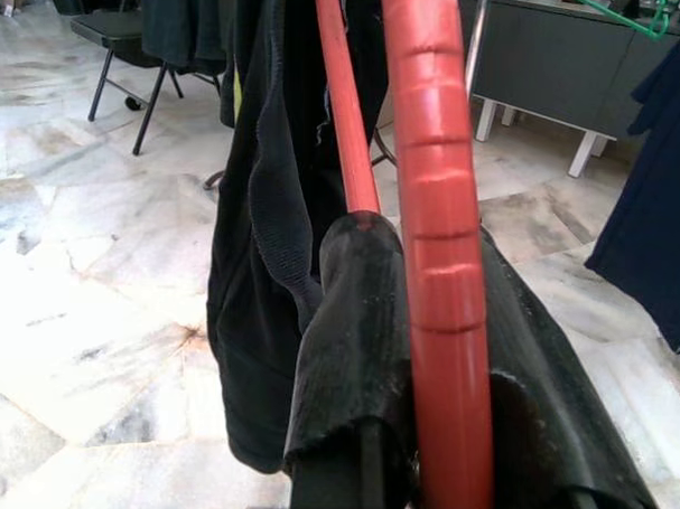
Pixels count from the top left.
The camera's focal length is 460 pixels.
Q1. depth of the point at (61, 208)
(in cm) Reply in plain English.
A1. I'd estimate 136.6 centimetres.

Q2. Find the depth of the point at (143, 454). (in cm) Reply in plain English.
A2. Maybe 82.1 centimetres.

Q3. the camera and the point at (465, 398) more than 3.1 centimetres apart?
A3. Yes

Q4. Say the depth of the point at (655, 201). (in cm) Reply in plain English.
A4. Somewhere near 96.4 centimetres.

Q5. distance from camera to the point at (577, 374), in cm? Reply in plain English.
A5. Estimated at 6.1 centimetres.

